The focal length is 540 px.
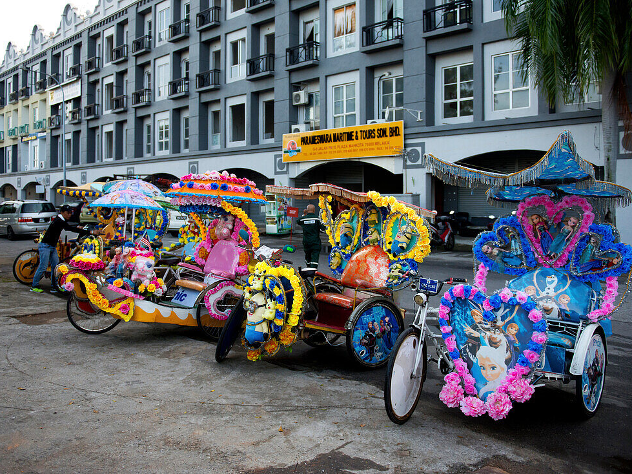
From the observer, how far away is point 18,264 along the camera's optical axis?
1181 centimetres

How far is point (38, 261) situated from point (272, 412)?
9.32 metres

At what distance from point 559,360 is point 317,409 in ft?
7.10

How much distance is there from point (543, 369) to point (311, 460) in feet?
7.46

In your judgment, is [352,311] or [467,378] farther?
[352,311]

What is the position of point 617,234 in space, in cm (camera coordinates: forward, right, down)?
(520, 287, -3)

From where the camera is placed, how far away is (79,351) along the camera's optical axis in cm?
666

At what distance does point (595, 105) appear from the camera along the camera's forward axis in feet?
56.3

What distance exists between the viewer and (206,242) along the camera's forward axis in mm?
8635

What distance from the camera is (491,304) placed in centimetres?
440

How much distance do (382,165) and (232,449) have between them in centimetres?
1890

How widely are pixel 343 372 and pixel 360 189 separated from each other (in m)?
19.5

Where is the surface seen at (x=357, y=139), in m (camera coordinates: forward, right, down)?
(22.63, 1.72, -4.08)

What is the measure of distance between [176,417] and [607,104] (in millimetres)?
14798

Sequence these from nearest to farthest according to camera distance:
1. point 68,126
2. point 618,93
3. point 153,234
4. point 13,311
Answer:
1. point 13,311
2. point 153,234
3. point 618,93
4. point 68,126

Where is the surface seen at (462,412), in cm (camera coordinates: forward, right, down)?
(470, 127, 152)

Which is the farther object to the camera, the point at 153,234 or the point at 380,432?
the point at 153,234

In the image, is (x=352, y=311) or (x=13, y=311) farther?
(x=13, y=311)

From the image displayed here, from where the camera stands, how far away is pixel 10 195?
5354 cm

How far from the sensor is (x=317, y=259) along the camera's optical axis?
43.7 feet

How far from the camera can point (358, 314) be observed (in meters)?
5.89

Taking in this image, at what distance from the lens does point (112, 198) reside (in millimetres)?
9020

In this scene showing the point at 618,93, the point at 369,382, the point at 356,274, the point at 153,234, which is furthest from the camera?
the point at 618,93
